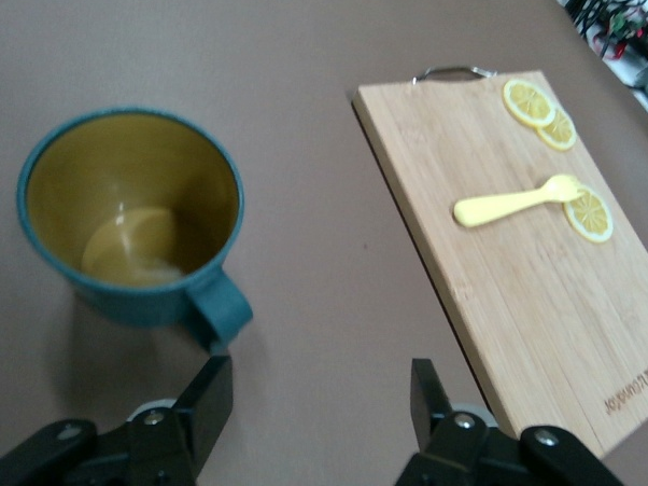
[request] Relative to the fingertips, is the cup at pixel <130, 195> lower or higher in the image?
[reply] higher
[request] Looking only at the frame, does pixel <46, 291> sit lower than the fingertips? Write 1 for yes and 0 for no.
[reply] 0
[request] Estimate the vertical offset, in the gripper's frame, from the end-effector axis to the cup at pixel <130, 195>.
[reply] 3.0in up
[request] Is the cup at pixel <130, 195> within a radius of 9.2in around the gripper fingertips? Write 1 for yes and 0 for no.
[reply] 1
